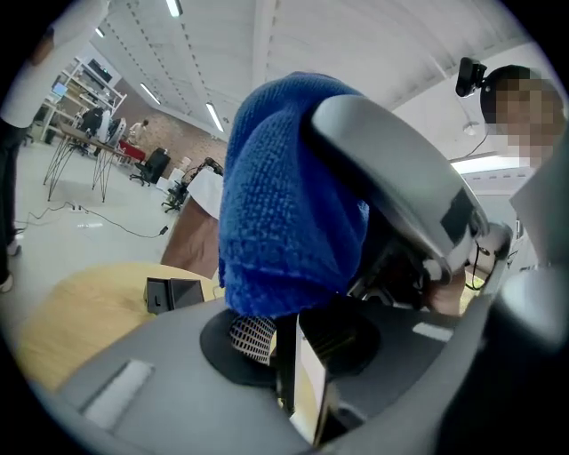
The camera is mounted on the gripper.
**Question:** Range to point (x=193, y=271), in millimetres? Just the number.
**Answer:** 806

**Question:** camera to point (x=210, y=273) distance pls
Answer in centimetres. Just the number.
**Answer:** 88.5

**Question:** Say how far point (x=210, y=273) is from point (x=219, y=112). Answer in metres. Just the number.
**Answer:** 4.464

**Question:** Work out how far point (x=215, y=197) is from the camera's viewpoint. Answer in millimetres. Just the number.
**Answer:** 730

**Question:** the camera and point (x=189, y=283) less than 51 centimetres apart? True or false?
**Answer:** True

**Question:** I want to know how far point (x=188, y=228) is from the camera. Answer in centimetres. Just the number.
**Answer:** 74.2

